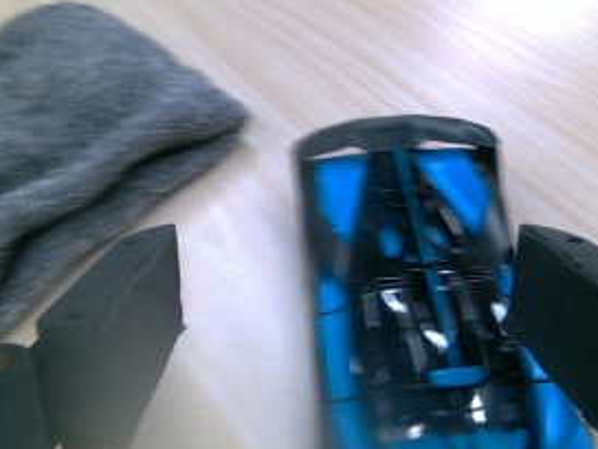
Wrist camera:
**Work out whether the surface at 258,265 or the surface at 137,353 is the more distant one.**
The surface at 258,265

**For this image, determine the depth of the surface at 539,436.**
11.1 centimetres

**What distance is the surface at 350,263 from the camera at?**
13.9 centimetres

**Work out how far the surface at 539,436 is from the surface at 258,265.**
9.9 centimetres

